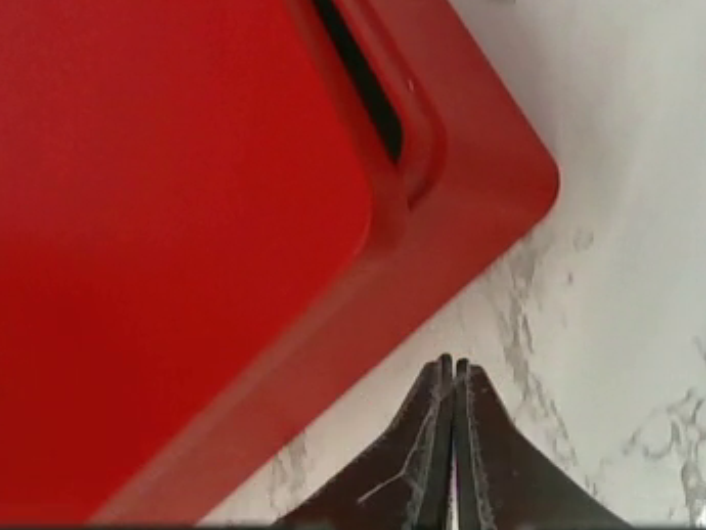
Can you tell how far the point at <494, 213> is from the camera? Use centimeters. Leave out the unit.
21.2
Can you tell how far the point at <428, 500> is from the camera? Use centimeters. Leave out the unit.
8.6
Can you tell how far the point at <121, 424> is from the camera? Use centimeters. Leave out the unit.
25.0
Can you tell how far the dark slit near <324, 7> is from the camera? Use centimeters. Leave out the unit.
21.2
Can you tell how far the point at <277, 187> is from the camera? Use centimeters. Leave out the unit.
20.2
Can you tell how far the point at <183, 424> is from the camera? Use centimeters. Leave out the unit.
22.8
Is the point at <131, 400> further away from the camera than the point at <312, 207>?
yes
